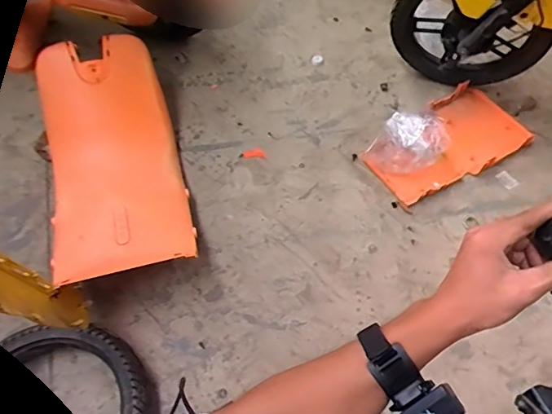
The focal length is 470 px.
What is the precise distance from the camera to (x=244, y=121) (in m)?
1.155

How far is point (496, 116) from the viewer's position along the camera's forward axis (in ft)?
3.959

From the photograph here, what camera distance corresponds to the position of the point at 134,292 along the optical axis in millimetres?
960

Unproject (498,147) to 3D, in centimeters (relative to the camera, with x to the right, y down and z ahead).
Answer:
(54.7, -14.7, 115.8)

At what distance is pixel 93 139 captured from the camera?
1.086m

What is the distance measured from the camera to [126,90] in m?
1.042

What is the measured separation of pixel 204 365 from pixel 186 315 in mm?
104

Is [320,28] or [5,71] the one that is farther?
[320,28]

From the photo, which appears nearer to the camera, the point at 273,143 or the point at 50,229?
the point at 50,229

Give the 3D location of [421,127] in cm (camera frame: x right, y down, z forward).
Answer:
(34.0, -18.7, 110.6)

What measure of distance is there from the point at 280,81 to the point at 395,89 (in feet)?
1.009

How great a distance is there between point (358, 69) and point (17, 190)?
0.898m

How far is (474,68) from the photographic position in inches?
47.31

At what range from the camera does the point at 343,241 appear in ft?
3.399

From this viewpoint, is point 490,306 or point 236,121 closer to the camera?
point 490,306

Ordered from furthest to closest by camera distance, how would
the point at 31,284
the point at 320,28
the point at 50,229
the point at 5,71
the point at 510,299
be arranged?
the point at 320,28
the point at 5,71
the point at 50,229
the point at 31,284
the point at 510,299

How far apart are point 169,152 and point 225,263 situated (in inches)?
11.90

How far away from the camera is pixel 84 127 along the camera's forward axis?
1.100 meters

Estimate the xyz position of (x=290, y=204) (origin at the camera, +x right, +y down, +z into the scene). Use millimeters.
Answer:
(33, -7, 1075)

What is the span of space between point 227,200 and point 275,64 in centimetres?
40.6

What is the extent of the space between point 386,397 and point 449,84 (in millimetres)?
1031

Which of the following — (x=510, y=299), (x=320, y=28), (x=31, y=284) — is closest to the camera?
(x=510, y=299)

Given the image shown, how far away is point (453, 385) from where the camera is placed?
0.898 metres
